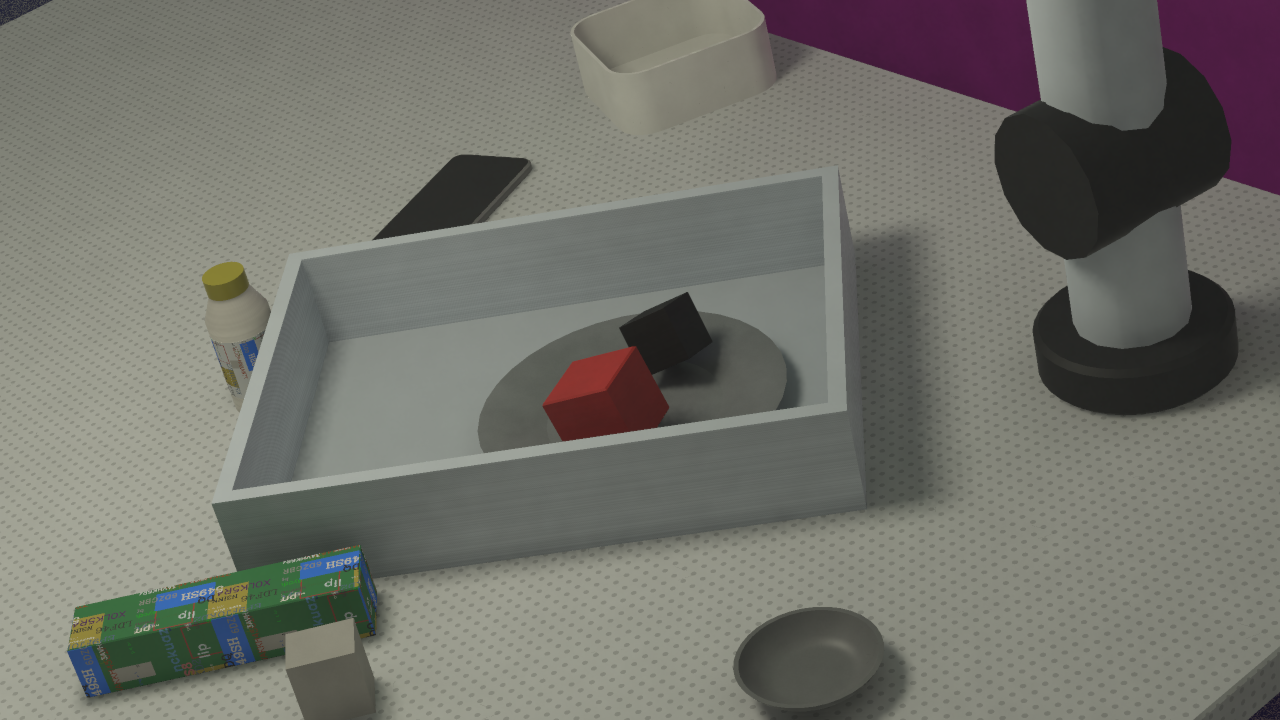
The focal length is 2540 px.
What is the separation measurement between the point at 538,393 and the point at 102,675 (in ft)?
1.159

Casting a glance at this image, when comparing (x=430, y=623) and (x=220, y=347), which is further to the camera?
(x=220, y=347)

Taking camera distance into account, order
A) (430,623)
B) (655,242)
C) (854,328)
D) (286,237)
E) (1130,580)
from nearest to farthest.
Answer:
(1130,580) < (430,623) < (854,328) < (655,242) < (286,237)

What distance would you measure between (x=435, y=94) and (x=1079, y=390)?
778mm

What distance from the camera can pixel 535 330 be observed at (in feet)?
5.939

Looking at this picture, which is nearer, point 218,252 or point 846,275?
point 846,275

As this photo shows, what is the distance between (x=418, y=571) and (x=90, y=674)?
0.692ft

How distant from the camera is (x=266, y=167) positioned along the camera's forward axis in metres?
2.124

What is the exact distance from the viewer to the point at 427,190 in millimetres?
2011

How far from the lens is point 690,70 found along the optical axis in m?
2.013

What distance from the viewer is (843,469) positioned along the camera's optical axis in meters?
1.543

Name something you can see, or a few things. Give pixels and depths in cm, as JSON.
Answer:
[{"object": "bottle", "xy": [235, 324], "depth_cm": 175.9}]

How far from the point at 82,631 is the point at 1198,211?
2.639 ft

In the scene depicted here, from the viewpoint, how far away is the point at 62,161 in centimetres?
221.7

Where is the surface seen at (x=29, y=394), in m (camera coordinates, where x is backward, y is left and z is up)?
(-1.892, 0.455, -0.026)

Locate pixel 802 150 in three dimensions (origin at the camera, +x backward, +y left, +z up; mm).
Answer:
(-1953, -125, 161)

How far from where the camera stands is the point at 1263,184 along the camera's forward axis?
2041 millimetres

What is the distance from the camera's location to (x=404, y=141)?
6.921ft
